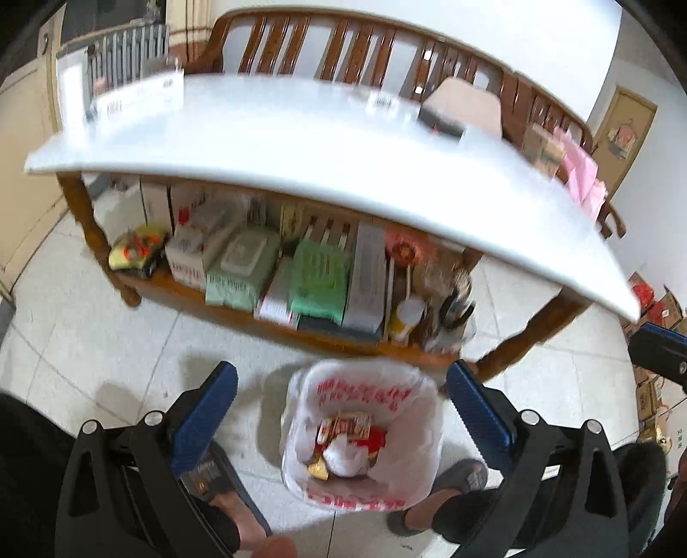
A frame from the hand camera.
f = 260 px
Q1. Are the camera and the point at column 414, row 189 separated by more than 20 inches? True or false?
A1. false

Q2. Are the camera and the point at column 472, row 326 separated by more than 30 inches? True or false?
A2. false

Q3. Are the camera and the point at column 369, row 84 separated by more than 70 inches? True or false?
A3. false

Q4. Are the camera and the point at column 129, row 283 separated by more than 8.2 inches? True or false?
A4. true

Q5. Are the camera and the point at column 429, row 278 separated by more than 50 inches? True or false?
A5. false

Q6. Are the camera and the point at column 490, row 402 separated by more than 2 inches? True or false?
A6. true

